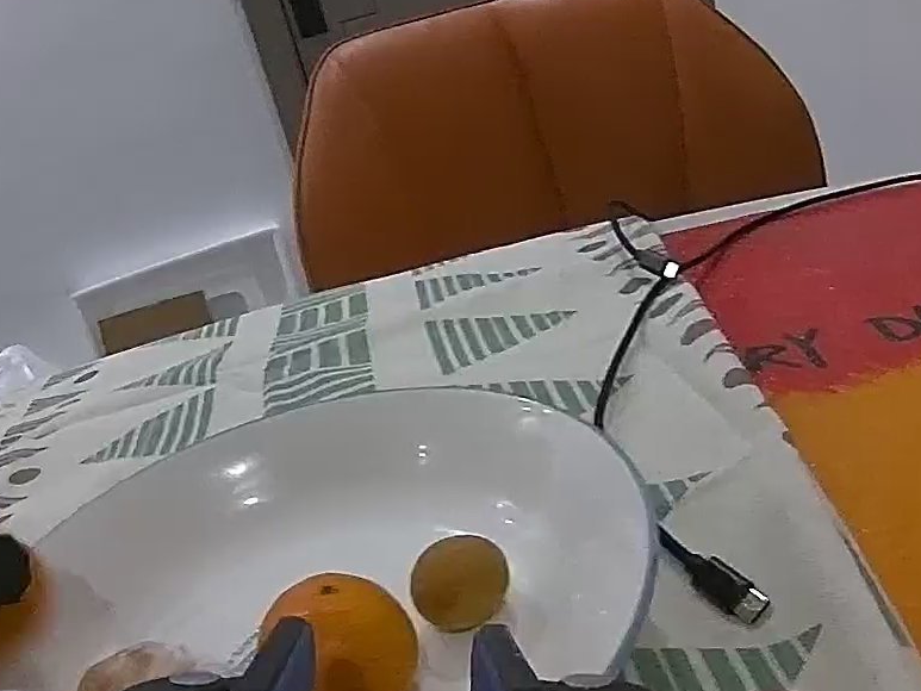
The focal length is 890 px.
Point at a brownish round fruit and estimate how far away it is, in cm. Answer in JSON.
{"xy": [459, 579], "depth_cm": 23.1}
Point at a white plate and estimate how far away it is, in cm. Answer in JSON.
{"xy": [194, 542], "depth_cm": 30.0}
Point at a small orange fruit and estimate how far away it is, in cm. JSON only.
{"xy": [366, 639], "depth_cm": 20.5}
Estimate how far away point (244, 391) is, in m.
0.451
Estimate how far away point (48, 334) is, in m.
1.831
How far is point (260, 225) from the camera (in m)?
1.732
